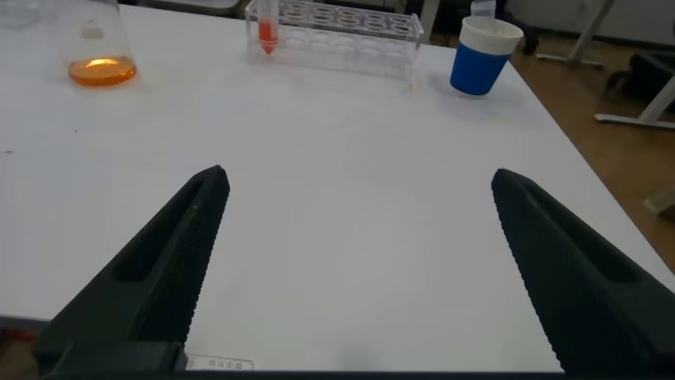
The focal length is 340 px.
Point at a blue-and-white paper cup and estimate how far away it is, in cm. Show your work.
Position in the image: (490, 37)
Edges: (478, 95), (494, 19)
Apparent size = sqrt((494 - 478)**2 + (95 - 19)**2) = 78 px
Physical size ~ 9.9 cm
Depth = focal length * physical size / apparent size = 340 * 9.9 / 78 = 43.2 cm
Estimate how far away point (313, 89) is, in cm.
46.4
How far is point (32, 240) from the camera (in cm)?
25.2
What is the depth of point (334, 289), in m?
0.250
